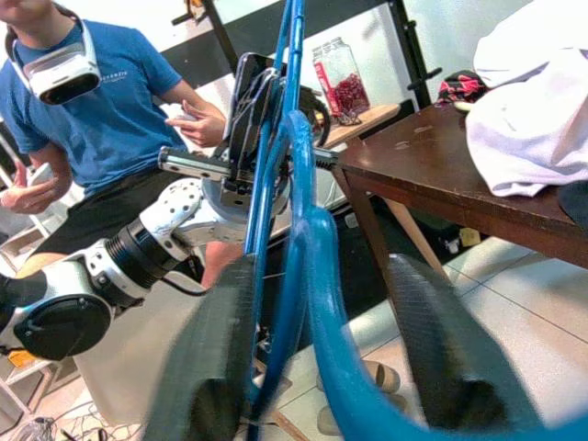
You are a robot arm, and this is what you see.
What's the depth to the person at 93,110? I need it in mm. Roughly 998 mm.
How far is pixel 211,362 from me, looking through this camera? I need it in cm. Roughly 6.9 cm.
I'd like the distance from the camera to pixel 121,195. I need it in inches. Roughly 40.1 in.
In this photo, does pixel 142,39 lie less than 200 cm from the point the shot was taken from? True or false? True.
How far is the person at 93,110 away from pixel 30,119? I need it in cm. Roughly 18.0 cm.
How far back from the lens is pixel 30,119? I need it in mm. Roughly 1013 mm.
